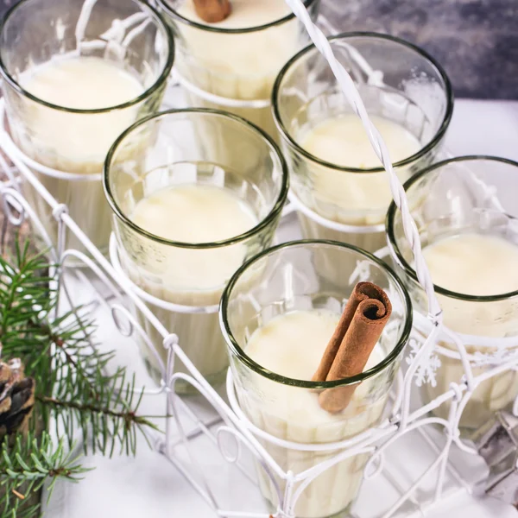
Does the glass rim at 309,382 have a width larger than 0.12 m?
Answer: Nope.
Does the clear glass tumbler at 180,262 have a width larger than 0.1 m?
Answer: Nope.
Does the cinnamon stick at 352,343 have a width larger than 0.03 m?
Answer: Nope.
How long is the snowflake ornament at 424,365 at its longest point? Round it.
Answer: I'd guess 0.02 m.
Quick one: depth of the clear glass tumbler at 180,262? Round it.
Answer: Depth: 0.62 m.
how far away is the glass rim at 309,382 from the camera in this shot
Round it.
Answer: About 0.56 m from the camera.
